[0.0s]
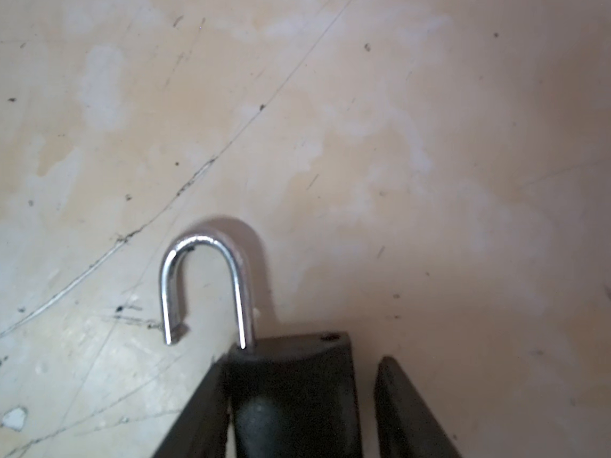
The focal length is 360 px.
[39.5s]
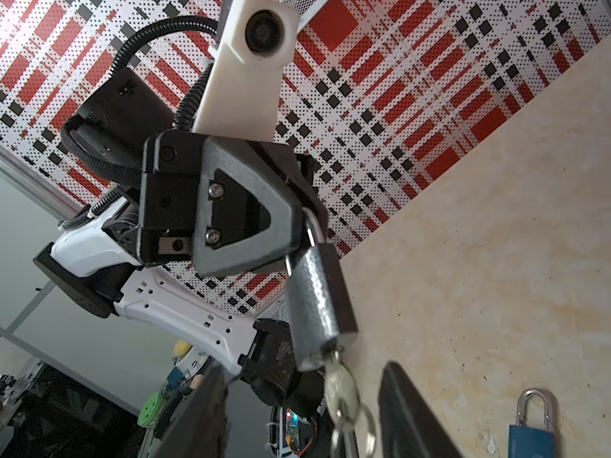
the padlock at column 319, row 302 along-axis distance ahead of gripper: 2.1 centimeters.
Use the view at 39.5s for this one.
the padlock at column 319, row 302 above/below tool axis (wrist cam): 0.8 centimeters up.
